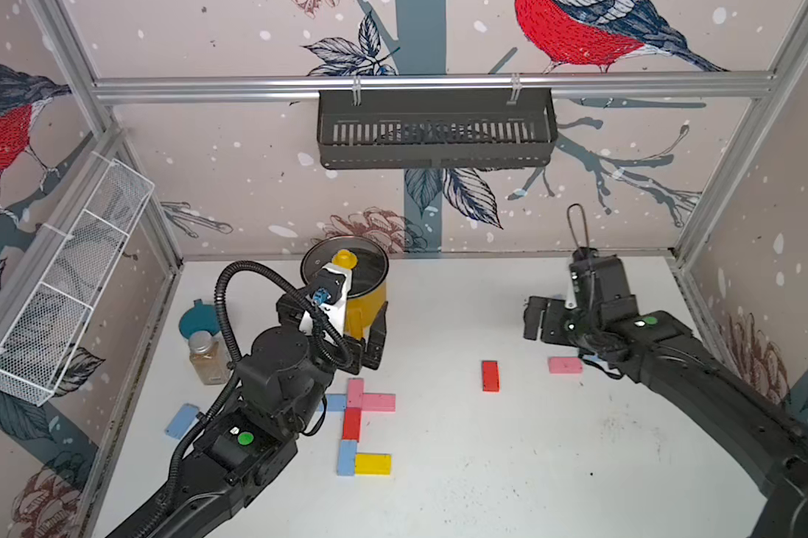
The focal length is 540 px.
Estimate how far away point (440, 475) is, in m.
0.907
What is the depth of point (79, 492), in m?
0.929
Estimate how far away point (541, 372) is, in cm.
103.8
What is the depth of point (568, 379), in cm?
101.9
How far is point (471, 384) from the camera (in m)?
1.017
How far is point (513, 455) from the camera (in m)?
0.931
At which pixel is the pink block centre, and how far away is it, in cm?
(370, 402), 98.6 cm
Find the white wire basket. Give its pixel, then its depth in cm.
(26, 357), 79.3 cm
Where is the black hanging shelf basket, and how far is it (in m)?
(374, 130), 1.083 m
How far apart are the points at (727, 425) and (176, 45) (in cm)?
97.6
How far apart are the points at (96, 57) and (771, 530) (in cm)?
113.9
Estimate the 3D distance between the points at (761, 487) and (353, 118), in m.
0.797
